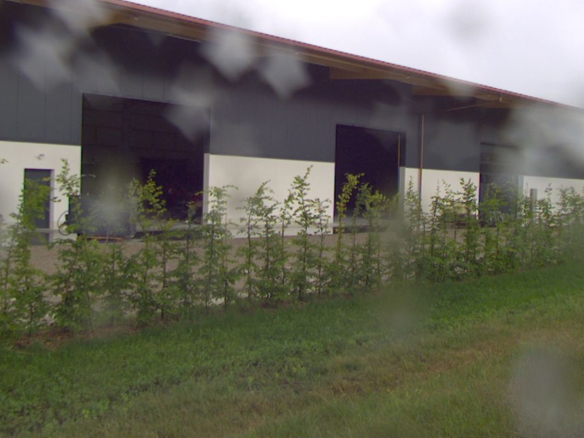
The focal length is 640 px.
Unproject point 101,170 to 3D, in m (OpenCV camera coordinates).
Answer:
(-14.29, -3.47, 47.57)

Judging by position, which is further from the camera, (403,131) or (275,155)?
(403,131)

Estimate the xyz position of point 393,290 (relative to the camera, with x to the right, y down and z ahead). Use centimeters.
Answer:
(165, 112, 1058)

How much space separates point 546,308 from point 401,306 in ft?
7.24

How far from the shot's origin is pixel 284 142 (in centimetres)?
3091

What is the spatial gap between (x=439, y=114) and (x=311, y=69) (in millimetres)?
11125

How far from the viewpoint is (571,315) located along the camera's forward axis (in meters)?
9.20

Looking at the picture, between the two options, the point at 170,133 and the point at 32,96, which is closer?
the point at 32,96

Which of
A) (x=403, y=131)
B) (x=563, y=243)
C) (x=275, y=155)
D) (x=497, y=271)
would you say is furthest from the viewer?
(x=403, y=131)

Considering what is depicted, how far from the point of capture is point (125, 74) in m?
25.0

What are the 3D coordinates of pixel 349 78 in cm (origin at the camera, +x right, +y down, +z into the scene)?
(304, -714, 3383)

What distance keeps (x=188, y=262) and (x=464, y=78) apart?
2692 centimetres

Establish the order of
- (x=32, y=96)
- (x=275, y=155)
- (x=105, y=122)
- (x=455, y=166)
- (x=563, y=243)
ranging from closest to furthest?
(x=563, y=243) < (x=32, y=96) < (x=275, y=155) < (x=455, y=166) < (x=105, y=122)

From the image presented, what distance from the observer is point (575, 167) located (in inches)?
2052

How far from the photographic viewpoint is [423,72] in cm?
2956

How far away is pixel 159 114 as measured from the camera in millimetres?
50860

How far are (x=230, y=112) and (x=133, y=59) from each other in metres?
5.13

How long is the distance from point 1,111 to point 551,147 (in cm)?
4056

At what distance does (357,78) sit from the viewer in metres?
34.3

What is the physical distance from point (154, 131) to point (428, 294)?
141 ft

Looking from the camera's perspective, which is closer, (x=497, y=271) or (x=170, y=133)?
(x=497, y=271)

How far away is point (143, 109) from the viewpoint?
164 feet

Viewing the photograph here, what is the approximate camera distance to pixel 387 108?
118 feet
